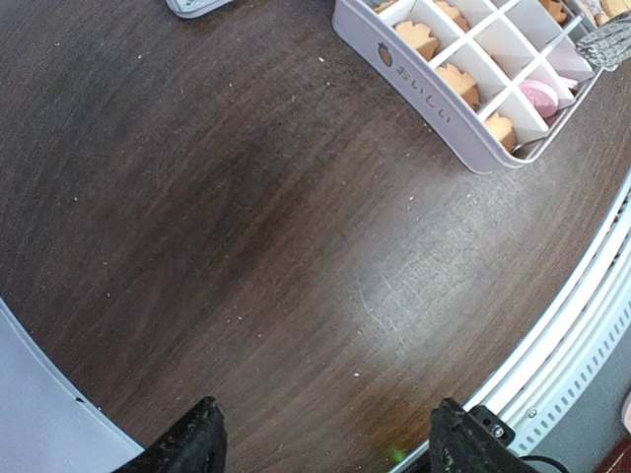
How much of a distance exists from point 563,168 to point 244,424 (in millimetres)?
362

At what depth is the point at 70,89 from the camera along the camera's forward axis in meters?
0.215

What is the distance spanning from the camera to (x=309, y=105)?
0.752ft

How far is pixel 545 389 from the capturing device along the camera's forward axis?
262mm

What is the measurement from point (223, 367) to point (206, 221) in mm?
115

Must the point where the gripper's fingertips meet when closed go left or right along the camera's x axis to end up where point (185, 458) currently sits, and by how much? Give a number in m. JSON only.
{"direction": "left", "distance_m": 0.035}

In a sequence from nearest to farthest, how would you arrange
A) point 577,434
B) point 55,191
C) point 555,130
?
1. point 555,130
2. point 55,191
3. point 577,434

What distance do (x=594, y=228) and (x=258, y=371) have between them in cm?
33.7

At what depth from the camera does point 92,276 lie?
231 millimetres

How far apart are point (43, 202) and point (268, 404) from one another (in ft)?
0.875

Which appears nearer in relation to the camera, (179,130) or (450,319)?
(179,130)

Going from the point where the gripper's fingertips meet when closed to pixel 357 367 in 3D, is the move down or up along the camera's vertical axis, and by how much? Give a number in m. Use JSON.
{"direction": "down", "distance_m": 0.042}

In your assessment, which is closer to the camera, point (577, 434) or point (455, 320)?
point (455, 320)

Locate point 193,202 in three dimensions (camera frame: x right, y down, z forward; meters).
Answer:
(-0.096, -0.032, 0.231)

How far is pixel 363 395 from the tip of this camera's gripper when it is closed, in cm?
17.5

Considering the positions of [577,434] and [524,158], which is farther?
[577,434]

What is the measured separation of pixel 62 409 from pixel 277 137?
1.085 ft

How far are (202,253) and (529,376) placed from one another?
0.313 m

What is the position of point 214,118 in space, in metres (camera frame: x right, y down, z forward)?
(-0.082, -0.095, 0.226)

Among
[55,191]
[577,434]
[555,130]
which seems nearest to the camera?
[555,130]

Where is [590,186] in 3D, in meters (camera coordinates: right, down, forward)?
(0.258, -0.058, 0.248)

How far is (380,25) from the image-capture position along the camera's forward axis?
173mm

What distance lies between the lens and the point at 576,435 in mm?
271

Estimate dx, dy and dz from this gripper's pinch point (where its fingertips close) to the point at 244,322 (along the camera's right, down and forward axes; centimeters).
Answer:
(-6.2, 0.4, 14.8)

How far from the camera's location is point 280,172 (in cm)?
23.3

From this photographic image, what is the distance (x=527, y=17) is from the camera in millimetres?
197

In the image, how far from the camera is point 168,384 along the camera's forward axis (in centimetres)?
24.2
